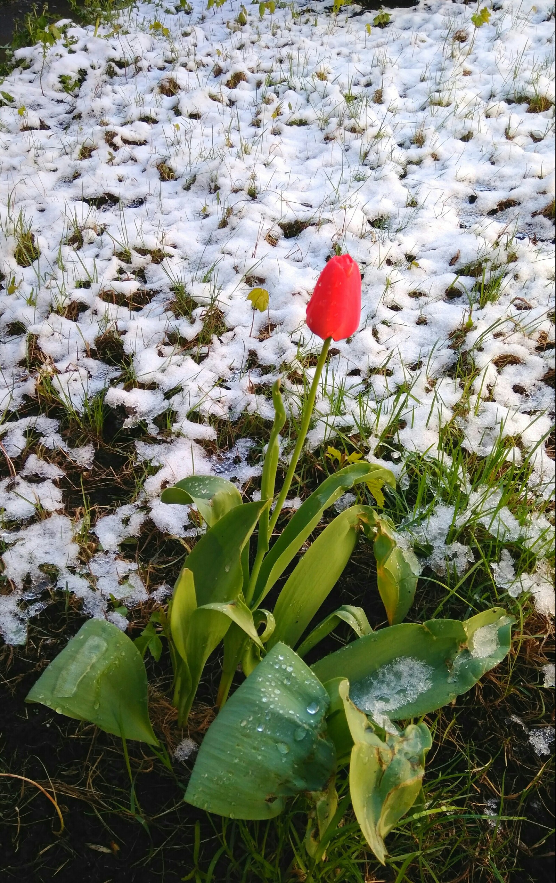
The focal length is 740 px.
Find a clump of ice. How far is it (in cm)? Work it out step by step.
Position in the image: (392, 686)
Edge pixels: (355, 704), (432, 667)
Size in pixels = sqrt((432 - 355)^2 + (704 - 667)^2) = 85 px
True size: about 5.8 cm
Distance from the camera = focal length * true size / size in pixels = 740 * 5.8 / 85 = 50.5 cm
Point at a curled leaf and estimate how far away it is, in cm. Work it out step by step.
Position in the image: (383, 772)
Edge pixels: (346, 681), (383, 863)
Size in pixels = sqrt((383 - 346)^2 + (863 - 681)^2) = 186 px
True size: about 10.8 cm
Distance from the camera = focal length * true size / size in pixels = 740 * 10.8 / 186 = 43.0 cm
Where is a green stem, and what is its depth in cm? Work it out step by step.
Position in the image: (301, 434)
Edge pixels: (253, 569), (329, 337)
Size in pixels = sqrt((329 - 253)^2 + (569 - 337)^2) = 244 px
True size: about 16.4 cm
Distance from the camera = focal length * true size / size in pixels = 740 * 16.4 / 244 = 49.7 cm
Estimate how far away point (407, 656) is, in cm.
51.2
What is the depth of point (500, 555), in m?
0.715
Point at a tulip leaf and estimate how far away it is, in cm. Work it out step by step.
Position in the image: (417, 664)
Edge pixels: (327, 685), (509, 638)
Size in pixels = sqrt((509 - 327)^2 + (685 - 638)^2) = 188 px
True size: about 12.9 cm
Distance from the camera = focal length * true size / size in pixels = 740 * 12.9 / 188 = 50.8 cm
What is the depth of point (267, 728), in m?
0.442
